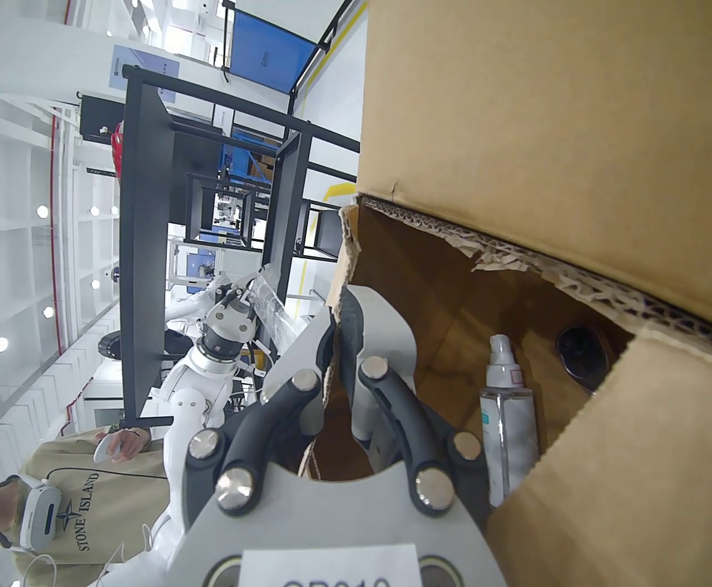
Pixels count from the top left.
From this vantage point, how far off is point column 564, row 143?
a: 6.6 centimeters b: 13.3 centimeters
a
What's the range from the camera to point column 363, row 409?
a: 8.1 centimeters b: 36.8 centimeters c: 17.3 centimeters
a
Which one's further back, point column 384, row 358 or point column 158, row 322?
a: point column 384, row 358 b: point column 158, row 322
b
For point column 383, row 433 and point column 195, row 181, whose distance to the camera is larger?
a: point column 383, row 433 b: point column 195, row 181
b
